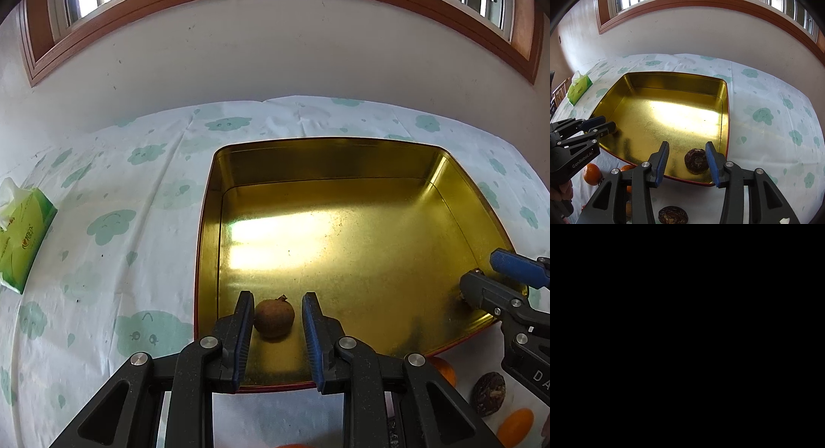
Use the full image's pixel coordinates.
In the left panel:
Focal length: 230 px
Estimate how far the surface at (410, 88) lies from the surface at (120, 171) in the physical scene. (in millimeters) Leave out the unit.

611

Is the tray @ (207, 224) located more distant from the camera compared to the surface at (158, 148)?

no

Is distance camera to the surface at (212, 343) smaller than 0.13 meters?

yes

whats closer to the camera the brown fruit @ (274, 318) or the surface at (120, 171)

brown fruit @ (274, 318)

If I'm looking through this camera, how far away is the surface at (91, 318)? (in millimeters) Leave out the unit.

140

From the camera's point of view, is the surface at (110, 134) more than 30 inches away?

no

